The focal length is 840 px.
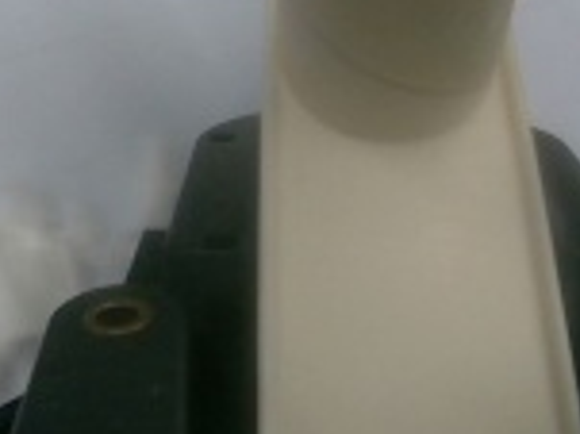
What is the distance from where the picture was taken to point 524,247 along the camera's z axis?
82 millimetres

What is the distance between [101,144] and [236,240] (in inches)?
3.66

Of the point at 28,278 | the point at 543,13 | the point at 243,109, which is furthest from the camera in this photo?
the point at 543,13

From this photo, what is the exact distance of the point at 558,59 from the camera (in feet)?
0.723

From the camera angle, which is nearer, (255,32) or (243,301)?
(243,301)

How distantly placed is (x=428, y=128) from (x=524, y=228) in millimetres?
16

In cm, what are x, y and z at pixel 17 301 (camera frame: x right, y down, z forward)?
(-4.8, 1.5, 15.0)

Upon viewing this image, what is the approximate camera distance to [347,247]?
82 millimetres

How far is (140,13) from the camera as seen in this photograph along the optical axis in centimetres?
19.1

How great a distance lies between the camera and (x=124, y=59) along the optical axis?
0.601ft

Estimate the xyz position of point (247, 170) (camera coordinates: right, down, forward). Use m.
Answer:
(-0.005, -0.005, 0.096)

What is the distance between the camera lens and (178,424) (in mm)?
62

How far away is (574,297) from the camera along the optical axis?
0.080 meters

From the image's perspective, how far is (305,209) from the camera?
0.085m

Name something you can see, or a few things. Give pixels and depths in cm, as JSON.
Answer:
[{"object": "cream brush handle", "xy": [416, 282], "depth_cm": 8.0}]

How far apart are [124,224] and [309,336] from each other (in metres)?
0.093

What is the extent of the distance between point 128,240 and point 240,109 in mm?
41

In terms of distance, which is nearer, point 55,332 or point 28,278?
point 55,332
